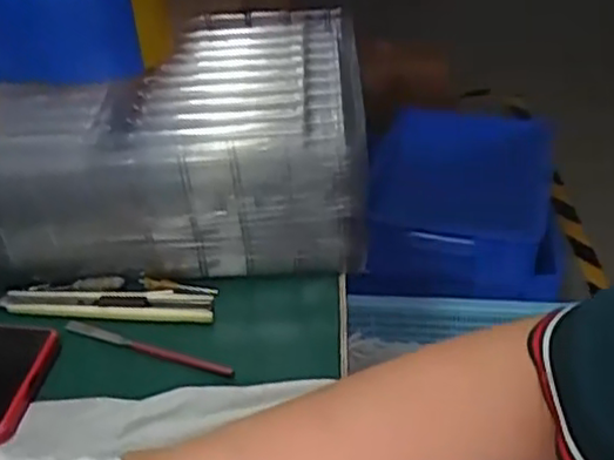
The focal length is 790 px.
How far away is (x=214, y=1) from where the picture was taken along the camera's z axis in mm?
1247

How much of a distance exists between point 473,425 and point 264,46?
0.302 meters

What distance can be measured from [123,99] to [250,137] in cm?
8.7

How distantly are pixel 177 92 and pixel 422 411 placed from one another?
25.0 cm

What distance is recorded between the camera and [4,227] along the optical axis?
446mm

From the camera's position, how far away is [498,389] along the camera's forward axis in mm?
330

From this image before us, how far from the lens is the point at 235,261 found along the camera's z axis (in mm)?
465

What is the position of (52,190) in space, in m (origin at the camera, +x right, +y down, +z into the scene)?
(-0.140, -0.021, 0.436)

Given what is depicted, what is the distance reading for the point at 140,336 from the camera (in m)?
0.454

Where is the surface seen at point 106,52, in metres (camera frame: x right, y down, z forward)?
(-0.117, -0.103, 0.464)

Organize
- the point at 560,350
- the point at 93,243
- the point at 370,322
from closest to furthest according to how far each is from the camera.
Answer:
1. the point at 560,350
2. the point at 93,243
3. the point at 370,322

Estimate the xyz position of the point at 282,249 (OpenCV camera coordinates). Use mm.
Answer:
(-14, 11, 463)

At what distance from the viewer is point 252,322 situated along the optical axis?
466mm

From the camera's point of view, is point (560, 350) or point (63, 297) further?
point (63, 297)

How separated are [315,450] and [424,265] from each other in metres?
0.975

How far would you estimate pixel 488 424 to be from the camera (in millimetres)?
325

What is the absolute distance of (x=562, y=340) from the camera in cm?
32.6

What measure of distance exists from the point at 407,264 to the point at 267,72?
0.808m

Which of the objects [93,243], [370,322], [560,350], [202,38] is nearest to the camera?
[560,350]

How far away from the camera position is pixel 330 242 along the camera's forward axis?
46.4 centimetres

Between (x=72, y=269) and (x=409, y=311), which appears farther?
(x=409, y=311)

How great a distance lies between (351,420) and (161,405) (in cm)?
10.5

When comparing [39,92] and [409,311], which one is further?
[409,311]
